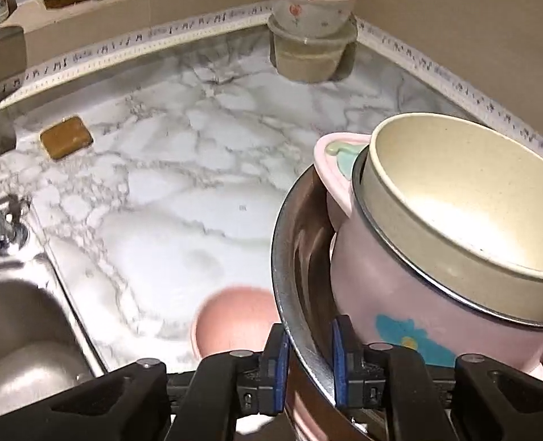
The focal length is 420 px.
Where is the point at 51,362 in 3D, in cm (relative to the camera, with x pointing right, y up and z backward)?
(-24.9, -15.5, -41.3)

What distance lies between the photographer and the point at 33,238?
36.6cm

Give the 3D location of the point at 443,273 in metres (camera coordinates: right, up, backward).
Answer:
(0.055, -0.017, -0.129)

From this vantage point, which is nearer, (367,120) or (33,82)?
(33,82)

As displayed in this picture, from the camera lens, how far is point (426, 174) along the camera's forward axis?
0.191 meters

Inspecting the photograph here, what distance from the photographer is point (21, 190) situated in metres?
0.382

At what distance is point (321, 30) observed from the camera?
47.2cm

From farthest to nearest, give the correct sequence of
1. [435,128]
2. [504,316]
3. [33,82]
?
[33,82]
[435,128]
[504,316]

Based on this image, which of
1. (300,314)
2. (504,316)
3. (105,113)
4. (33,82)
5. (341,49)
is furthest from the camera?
(341,49)

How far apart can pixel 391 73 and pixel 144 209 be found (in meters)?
0.350

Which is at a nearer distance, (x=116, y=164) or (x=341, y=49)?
(x=116, y=164)

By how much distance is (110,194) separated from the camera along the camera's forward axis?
38.6cm

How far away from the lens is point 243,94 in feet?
1.683

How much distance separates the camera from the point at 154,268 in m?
0.336

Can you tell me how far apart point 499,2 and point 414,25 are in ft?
0.412

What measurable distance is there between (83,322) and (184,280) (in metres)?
0.089

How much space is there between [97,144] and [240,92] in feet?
0.617

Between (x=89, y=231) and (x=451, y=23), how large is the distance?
1.454 ft

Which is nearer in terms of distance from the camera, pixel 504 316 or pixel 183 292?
pixel 504 316

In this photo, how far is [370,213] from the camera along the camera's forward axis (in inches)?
5.87

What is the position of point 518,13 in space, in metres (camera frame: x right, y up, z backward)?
(0.250, 0.218, -0.349)

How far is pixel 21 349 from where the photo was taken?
406 millimetres

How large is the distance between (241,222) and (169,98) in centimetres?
21.8
